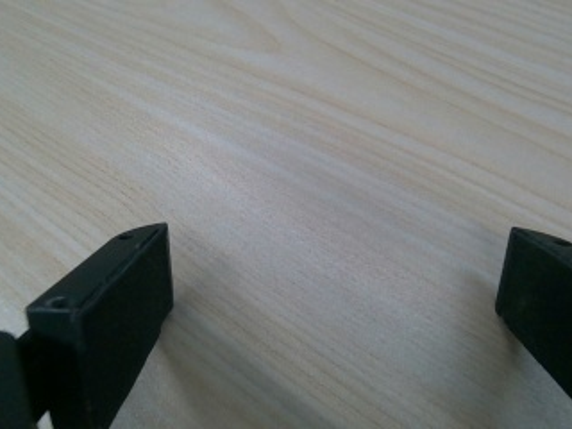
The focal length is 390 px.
Let me know the depth of the tabletop at pixel (320, 134). Answer: 5.1 inches.
Which is farther from the spot the photo was taken from, the surface at (472, 192) or the surface at (67, 104)? Answer: The surface at (67, 104).
distance the surface at (186, 326) and the tabletop at pixel (320, 134) Answer: 2.8 inches.
What distance separates the surface at (215, 176) from the camera? Answer: 4.8 inches.
How far into the scene is the surface at (540, 385), counting from the camera? Answer: 3.6 inches.
Could you check if the surface at (492, 251) is closer to the camera than 3 inches? (yes/no) Answer: No.
